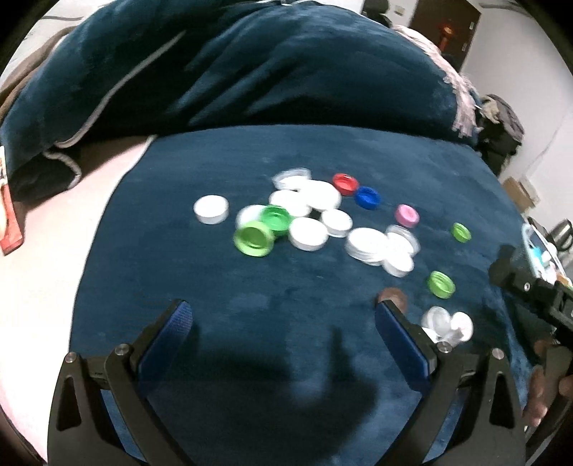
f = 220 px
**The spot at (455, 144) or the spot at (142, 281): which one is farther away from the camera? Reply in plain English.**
The spot at (455, 144) lies farther out.

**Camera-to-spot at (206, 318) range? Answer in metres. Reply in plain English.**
That's 0.152 m.

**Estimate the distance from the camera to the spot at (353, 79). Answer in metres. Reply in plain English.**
Around 0.330 m.

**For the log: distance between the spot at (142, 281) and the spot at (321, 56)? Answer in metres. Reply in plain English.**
About 0.425 m apart.

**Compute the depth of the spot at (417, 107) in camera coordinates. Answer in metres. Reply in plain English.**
Its depth is about 0.401 m.

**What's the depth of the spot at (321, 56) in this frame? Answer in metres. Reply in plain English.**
That's 0.288 m.

